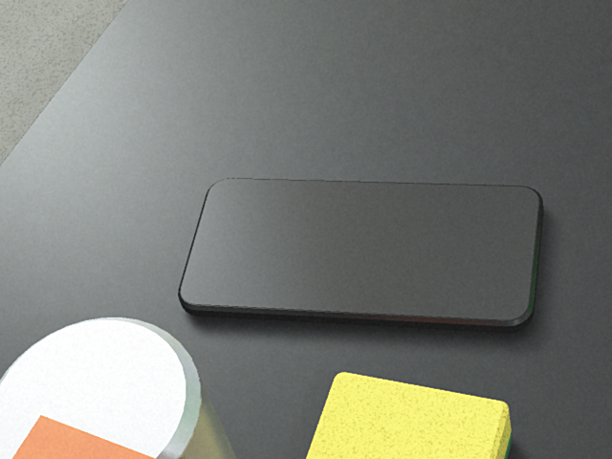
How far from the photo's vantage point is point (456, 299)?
1.828ft

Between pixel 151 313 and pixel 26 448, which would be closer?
pixel 26 448

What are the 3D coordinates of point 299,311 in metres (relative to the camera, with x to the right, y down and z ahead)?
(-0.003, 0.035, 0.568)

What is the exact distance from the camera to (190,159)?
0.646 m

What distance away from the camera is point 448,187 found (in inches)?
23.44

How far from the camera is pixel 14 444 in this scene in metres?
0.429

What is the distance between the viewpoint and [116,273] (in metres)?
0.610

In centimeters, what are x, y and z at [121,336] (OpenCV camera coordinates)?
(-6.2, 3.6, 44.8)

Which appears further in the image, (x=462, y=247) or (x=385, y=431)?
(x=462, y=247)

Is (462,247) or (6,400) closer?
(6,400)

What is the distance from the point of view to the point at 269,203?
609 millimetres

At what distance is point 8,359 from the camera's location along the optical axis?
590mm

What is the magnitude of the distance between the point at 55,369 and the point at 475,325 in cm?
18.6

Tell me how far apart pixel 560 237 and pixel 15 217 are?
0.848 feet

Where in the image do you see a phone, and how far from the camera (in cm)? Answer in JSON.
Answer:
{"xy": [366, 253], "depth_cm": 58.1}

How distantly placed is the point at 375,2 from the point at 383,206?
144 mm

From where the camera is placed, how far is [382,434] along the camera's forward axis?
503mm

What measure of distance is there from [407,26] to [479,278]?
0.170 m
